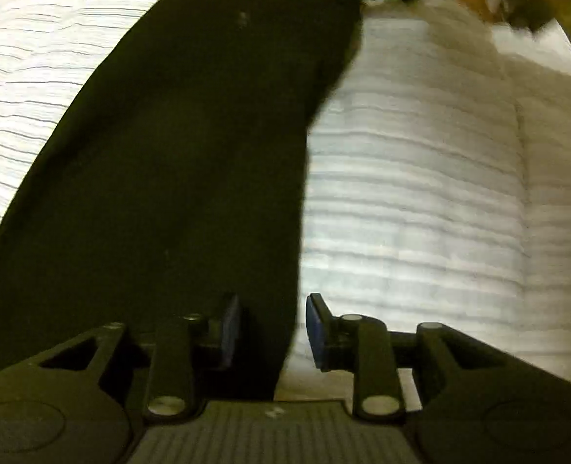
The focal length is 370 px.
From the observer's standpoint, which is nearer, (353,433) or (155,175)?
(353,433)

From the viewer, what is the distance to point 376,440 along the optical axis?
5.4cm

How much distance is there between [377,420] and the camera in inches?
2.32

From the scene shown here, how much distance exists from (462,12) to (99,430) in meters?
0.419

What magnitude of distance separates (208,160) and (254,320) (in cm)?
10.1

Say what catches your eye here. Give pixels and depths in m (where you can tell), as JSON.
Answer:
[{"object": "long black garment", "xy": [194, 135], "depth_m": 0.227}, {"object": "white ribbed bedspread", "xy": [453, 194]}]

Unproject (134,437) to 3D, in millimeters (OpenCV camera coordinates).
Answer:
(-26, 36, 52)

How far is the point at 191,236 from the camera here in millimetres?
201

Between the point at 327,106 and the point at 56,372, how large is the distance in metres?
0.238

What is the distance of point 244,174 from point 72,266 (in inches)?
4.76

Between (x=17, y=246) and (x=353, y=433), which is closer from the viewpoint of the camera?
(x=353, y=433)

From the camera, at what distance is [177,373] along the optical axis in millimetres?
74

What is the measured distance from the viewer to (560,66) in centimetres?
28.0

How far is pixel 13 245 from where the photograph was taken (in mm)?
189

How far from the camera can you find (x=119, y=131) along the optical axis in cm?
22.7

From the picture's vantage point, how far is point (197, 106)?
0.777 ft

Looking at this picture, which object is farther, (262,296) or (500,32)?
(500,32)

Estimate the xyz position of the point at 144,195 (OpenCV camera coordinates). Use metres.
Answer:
(-0.085, -0.022, 0.208)
